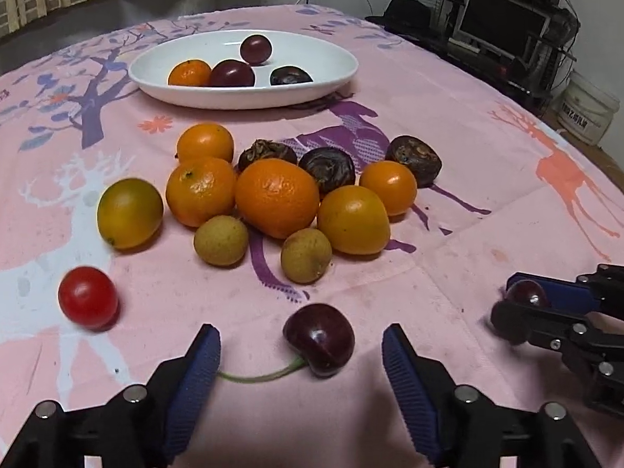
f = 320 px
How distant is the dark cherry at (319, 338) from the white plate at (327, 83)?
Roughly 22.4 cm in a straight line.
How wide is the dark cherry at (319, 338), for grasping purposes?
Just about 2.4 cm.
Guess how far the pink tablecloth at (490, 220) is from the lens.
It's roughly 20.9 cm from the lens.
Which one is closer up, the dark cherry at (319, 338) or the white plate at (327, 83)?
The dark cherry is in front.
